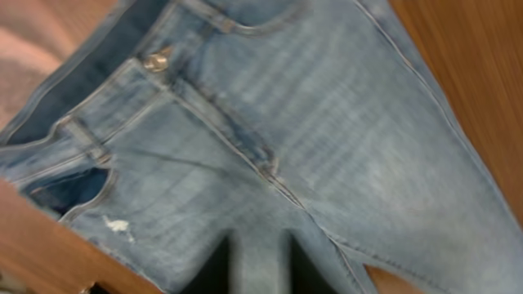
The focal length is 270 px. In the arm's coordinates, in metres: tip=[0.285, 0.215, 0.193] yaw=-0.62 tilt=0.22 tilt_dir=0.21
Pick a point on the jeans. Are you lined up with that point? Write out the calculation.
Jeans: at (240, 121)
Going straight down, the gripper lands at: (232, 125)
Offset right in the picture ≈ 0.009 m
Offset up in the picture ≈ 0.004 m
Picture right, in the arm's axes = (cos(yaw), sin(yaw)) = (cos(-0.62), sin(-0.62)) = (0.814, -0.581)
Picture up, in the arm's axes = (-sin(yaw), cos(yaw)) = (0.581, 0.814)
Move = offset right × picture right + offset up × picture up = 0.009 × (0.814, -0.581) + 0.004 × (0.581, 0.814) = (0.010, -0.002) m
New position = tip + move = (0.285, 0.215) + (0.010, -0.002) = (0.295, 0.213) m
Length of the move = √(0.010² + (-0.002)²) = 0.010 m
Lined up (within 0.02 m)? 0.010 < 0.02, so yes
